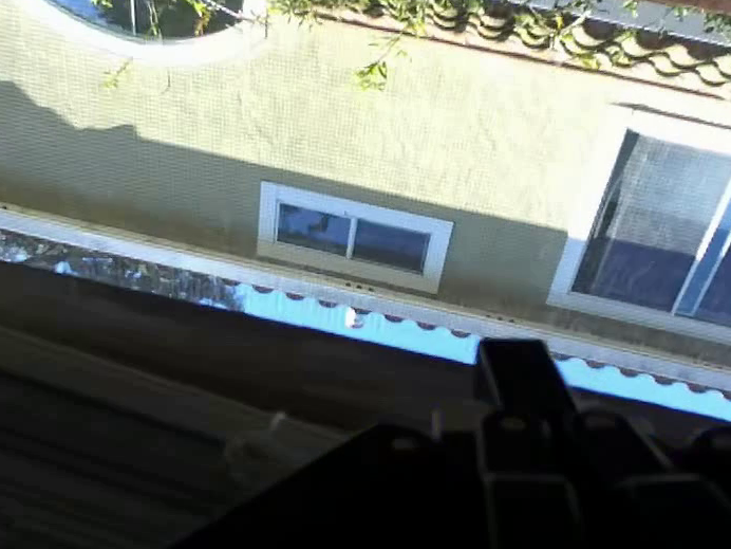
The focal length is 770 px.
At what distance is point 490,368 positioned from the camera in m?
0.152

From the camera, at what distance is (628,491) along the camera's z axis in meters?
0.101

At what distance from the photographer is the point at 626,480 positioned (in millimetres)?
105

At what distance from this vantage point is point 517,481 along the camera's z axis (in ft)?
0.336

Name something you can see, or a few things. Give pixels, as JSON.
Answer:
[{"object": "building", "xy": [319, 112]}]
